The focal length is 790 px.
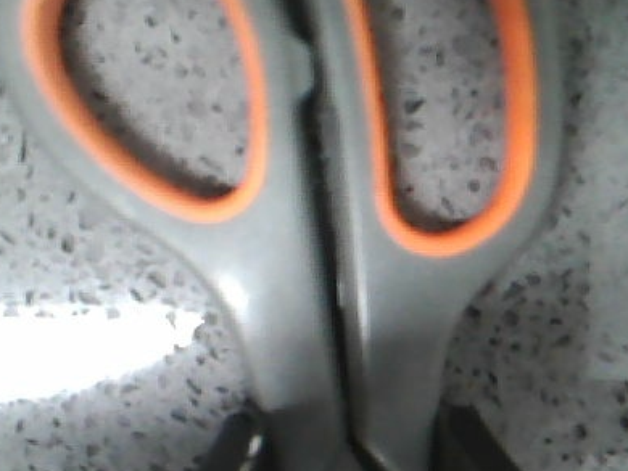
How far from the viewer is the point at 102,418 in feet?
0.436

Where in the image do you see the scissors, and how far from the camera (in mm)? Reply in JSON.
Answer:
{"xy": [305, 129], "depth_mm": 121}

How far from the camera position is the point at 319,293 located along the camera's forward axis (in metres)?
0.121

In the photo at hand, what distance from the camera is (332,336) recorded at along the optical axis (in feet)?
0.396

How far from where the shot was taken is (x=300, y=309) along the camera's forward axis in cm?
12.1

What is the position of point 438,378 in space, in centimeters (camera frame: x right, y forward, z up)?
(1.9, 12.2, -2.2)

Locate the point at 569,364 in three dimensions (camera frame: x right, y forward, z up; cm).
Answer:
(4.2, 13.0, -2.1)

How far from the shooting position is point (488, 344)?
0.128 metres

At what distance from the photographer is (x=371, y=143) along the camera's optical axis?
0.118m

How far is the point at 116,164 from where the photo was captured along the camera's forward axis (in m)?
0.118

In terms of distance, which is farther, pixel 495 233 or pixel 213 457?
pixel 495 233

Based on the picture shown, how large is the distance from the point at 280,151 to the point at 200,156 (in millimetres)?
15

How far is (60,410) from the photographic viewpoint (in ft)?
0.435

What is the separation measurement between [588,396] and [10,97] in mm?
102

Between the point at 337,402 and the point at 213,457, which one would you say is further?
the point at 337,402

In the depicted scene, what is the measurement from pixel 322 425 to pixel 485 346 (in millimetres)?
30

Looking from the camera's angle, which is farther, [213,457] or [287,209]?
[287,209]

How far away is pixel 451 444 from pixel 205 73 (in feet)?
0.221
